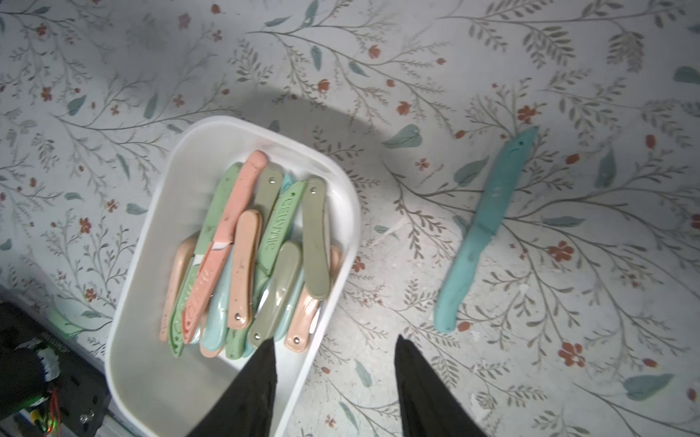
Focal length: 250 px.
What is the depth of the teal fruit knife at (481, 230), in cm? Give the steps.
True span ~ 16.8 cm
Endpoints: (439, 331), (523, 131)
Span in the image = sqrt((523 - 439)**2 + (331 - 131)**2) = 217 px
Depth = focal length * true span / span in the image = 250 * 16.8 / 217 = 19.4 cm
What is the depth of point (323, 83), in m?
0.24
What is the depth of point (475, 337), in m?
0.21
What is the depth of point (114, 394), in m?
0.20
